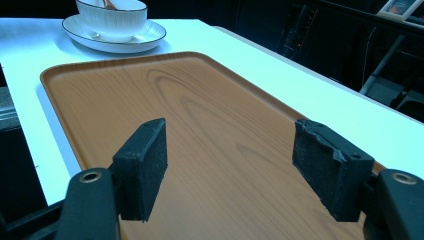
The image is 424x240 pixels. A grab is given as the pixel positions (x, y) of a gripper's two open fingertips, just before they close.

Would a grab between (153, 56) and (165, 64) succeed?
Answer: Yes

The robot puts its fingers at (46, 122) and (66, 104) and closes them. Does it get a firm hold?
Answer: No

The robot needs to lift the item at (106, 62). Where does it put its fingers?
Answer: [[37, 116], [75, 109]]

